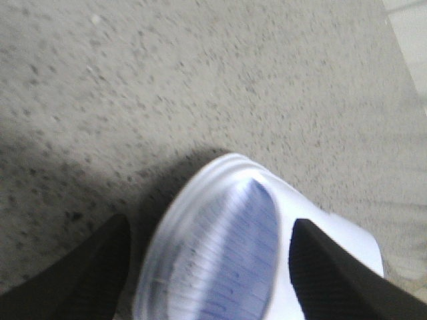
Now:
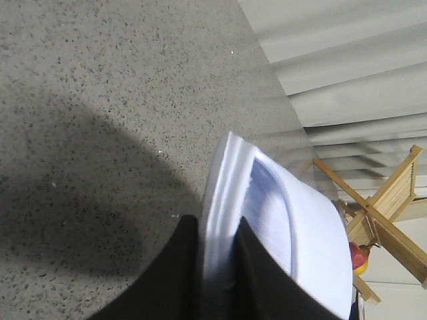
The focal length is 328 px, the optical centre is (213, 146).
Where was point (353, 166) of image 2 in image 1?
out of view
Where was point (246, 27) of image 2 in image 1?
[413, 94]
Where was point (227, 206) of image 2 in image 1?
moved
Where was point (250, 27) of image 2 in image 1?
[417, 93]
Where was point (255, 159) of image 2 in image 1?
moved
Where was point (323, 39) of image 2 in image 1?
out of view
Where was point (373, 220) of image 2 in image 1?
out of view
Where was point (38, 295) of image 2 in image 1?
out of view
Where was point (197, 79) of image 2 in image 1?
[352, 172]
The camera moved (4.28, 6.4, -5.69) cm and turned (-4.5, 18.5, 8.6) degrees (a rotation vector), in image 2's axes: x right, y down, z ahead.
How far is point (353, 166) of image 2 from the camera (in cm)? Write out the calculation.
In image 1: out of view, so can't triangulate
Estimated depth ≈ 113.5 cm
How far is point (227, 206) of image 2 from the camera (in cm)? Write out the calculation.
In image 1: it moved, so can't triangulate
Estimated depth ≈ 9.8 cm
